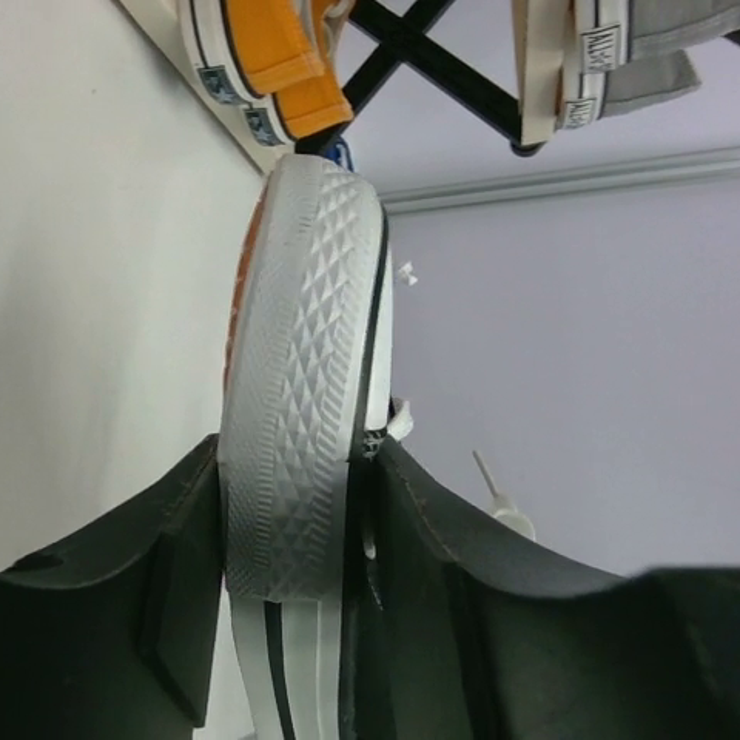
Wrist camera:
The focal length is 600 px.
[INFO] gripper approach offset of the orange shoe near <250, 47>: 26.7 cm
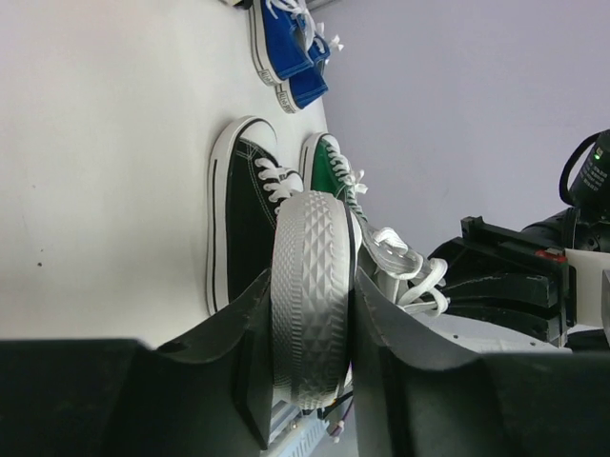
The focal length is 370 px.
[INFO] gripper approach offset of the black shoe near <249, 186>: 20.6 cm
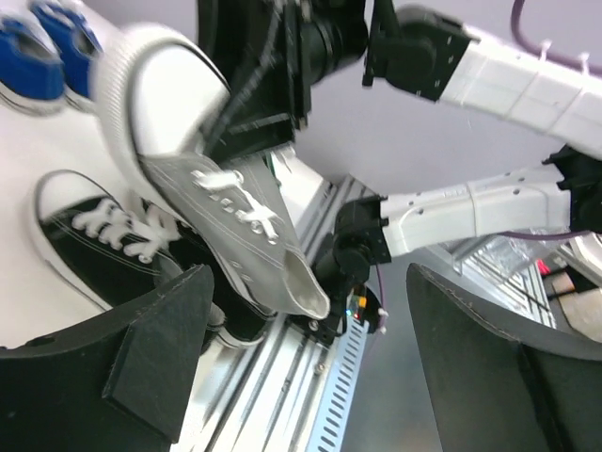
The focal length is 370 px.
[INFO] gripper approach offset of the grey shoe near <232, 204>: 8.4 cm
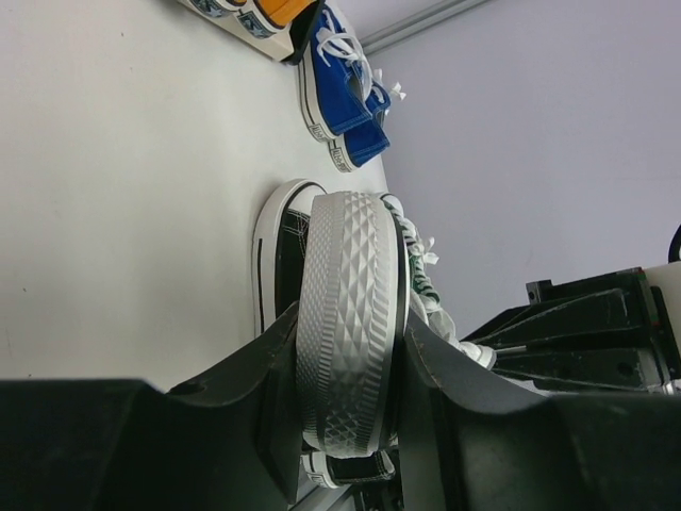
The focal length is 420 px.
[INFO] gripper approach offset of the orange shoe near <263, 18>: 32.2 cm
